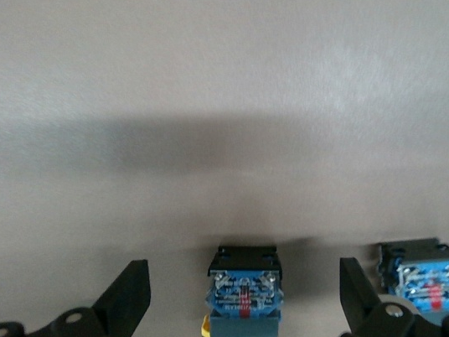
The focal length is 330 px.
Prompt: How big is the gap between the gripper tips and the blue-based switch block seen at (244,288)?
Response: approximately 1.7 cm

